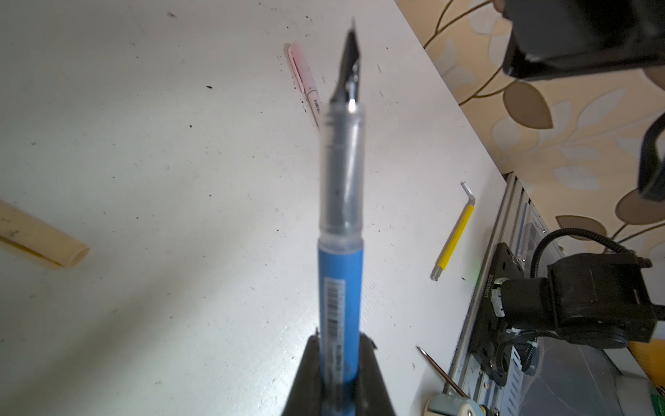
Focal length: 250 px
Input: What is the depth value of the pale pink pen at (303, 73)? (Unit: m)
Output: 0.281
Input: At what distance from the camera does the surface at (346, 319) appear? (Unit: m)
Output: 0.064
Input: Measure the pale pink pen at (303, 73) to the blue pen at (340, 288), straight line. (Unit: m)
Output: 0.275
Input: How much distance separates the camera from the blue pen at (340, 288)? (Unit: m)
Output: 0.061
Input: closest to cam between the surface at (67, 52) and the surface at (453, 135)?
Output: surface at (67, 52)
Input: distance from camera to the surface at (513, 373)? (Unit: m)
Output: 0.331
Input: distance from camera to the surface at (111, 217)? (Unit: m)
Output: 0.160
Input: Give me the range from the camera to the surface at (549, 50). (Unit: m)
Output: 0.069
